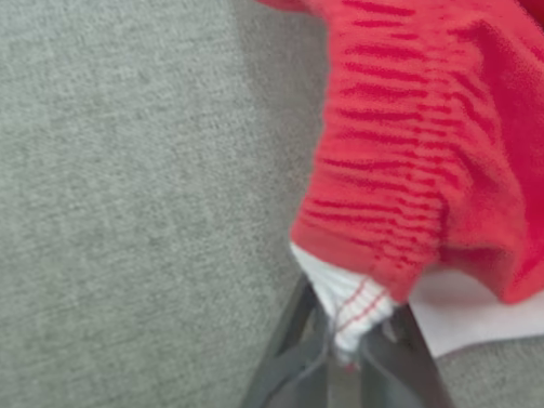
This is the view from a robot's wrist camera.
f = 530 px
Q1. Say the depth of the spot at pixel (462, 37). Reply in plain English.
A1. Along the camera's viewing axis, the spot at pixel (462, 37) is 7.4cm out.

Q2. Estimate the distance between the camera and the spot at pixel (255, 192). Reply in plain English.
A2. In this image, the depth of the spot at pixel (255, 192) is roughly 10.7cm.

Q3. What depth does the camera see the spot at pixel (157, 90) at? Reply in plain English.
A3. From where the picture was taken, the spot at pixel (157, 90) is about 11.9cm away.

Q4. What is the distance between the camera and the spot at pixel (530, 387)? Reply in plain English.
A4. The spot at pixel (530, 387) appears at a camera distance of 9.2cm.

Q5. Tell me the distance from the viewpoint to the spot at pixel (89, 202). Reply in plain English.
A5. The camera depth at the spot at pixel (89, 202) is 10.7cm.

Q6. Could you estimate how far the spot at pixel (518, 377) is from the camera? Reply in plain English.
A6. The spot at pixel (518, 377) has a depth from the camera of 9.3cm.

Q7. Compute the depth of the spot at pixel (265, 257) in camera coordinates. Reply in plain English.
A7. Along the camera's viewing axis, the spot at pixel (265, 257) is 10.2cm out.

